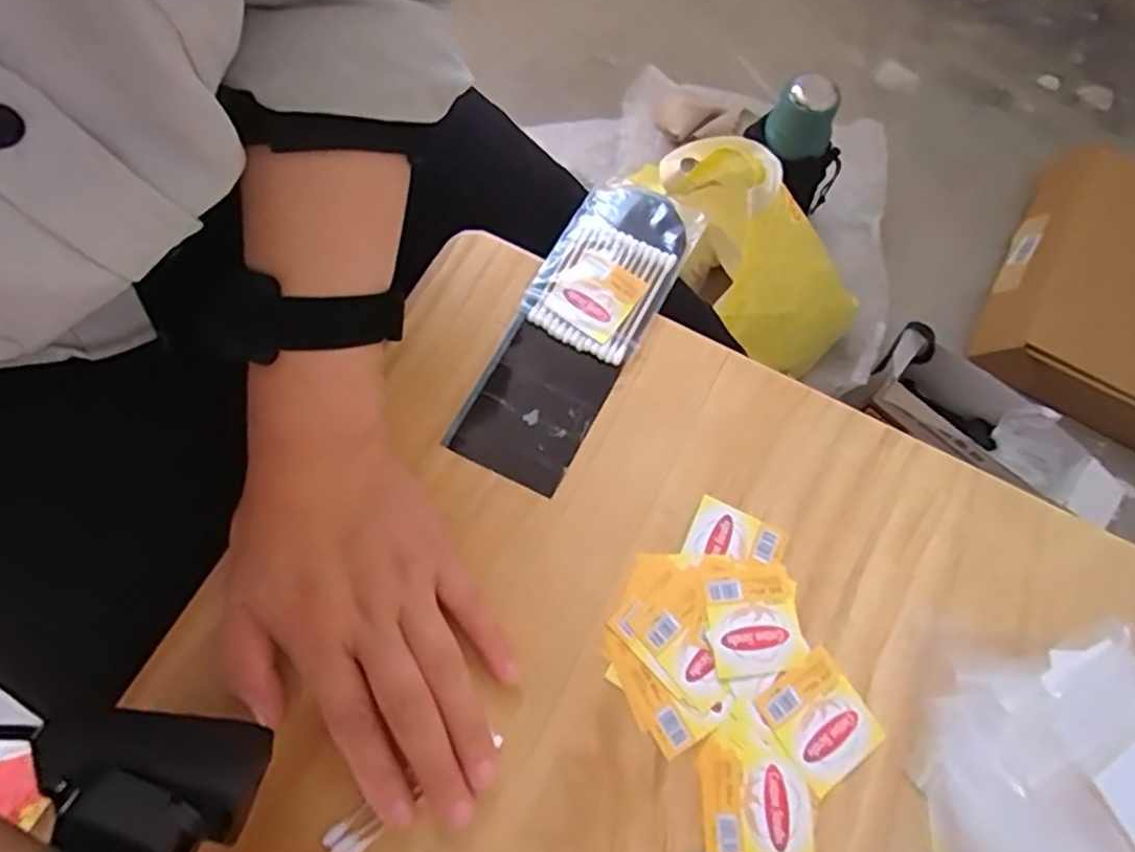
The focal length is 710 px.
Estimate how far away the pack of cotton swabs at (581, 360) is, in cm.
37.3
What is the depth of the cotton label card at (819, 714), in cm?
29.6
